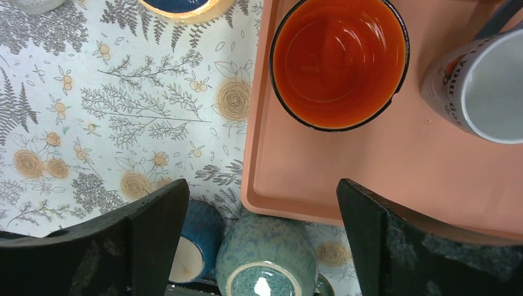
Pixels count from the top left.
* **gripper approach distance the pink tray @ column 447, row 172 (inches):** 3
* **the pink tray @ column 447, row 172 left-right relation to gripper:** right
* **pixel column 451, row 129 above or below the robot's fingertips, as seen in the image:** above
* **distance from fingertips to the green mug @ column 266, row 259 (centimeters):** 12
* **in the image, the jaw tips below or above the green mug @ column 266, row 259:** above
